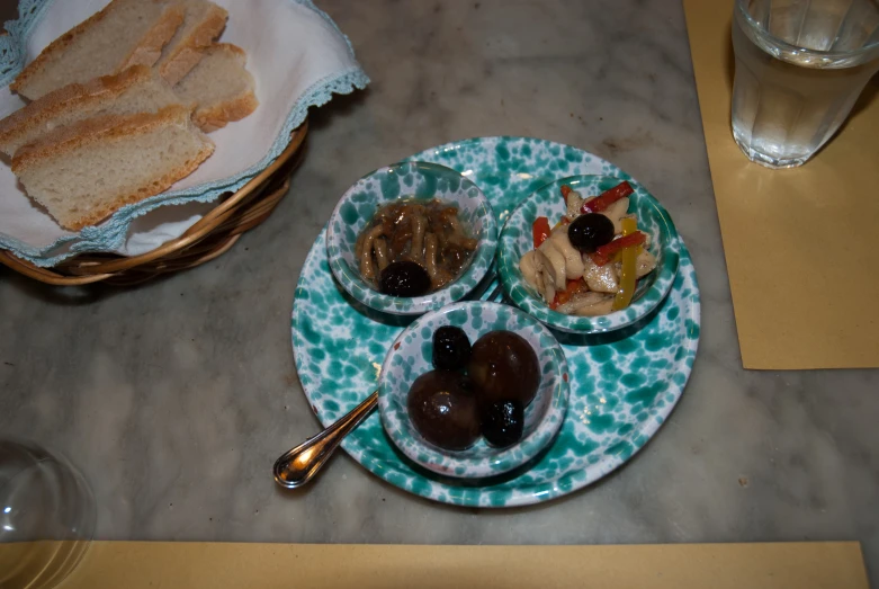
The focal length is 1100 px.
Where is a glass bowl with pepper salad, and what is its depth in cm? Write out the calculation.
Location: (589, 255)
Opposite edges: (499, 264), (679, 246)
Span in pixels = √((679 - 499)² + (264 - 246)²) = 181 px
Physical span ≈ 11.0 cm
Distance = focal length × physical span / span in pixels = 1100 × 11.0 / 181 = 66.9 cm
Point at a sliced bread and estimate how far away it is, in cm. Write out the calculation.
Location: (109, 163)
Opposite edges: (26, 186), (206, 136)
Span in pixels = √((206 - 26)² + (186 - 136)²) = 187 px
Physical span ≈ 12.1 cm
Distance = focal length × physical span / span in pixels = 1100 × 12.1 / 187 = 71.2 cm
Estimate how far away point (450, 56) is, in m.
0.84
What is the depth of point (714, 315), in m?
0.70
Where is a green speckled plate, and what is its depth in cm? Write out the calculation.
Location: (595, 364)
Opposite edges: (295, 333), (690, 367)
Span in pixels = √((690 - 295)² + (367 - 333)²) = 396 px
Physical span ≈ 24.0 cm
Distance = focal length × physical span / span in pixels = 1100 × 24.0 / 396 = 66.7 cm
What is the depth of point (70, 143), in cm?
70.0
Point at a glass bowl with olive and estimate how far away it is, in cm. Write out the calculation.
Location: (473, 389)
Opposite edges: (380, 409), (565, 368)
Span in pixels = √((565 - 380)² + (409 - 368)²) = 189 px
Physical span ≈ 10.7 cm
Distance = focal length × physical span / span in pixels = 1100 × 10.7 / 189 = 62.3 cm
